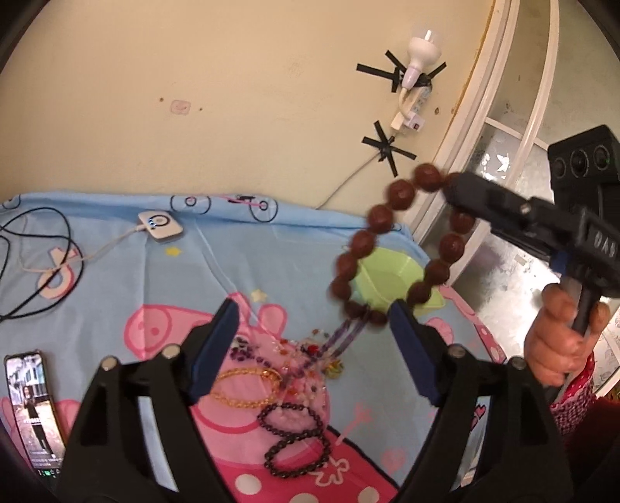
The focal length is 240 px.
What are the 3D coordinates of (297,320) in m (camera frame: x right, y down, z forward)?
(-0.021, 0.105, 0.322)

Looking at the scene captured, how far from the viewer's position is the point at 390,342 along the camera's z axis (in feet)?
1.136

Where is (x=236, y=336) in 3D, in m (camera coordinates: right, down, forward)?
(-0.091, 0.110, 0.263)

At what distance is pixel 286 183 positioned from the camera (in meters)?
0.517

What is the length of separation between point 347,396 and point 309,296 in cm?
17.0

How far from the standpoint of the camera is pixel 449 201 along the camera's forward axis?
114 mm

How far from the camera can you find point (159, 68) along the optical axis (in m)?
0.247

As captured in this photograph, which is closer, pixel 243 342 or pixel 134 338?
pixel 134 338

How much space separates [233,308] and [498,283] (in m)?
0.744

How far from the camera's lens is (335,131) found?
0.489m

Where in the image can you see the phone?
(33, 399)

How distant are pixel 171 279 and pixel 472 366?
338mm

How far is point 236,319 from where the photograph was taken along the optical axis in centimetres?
10.7

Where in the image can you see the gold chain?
[248,387]

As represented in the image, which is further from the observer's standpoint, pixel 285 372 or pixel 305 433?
pixel 285 372

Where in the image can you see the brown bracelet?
(401, 192)

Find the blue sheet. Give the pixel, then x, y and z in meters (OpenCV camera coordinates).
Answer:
[155, 286], at (-0.209, 0.055, 0.266)

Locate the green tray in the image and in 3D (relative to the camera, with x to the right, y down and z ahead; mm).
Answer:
[391, 271], at (179, 58, 518)

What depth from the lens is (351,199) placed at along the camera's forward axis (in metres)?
0.642

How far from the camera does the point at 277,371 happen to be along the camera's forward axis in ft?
0.803

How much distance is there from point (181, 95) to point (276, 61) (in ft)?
0.589

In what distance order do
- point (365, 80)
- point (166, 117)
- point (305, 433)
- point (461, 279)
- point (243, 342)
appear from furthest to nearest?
point (461, 279)
point (365, 80)
point (166, 117)
point (243, 342)
point (305, 433)
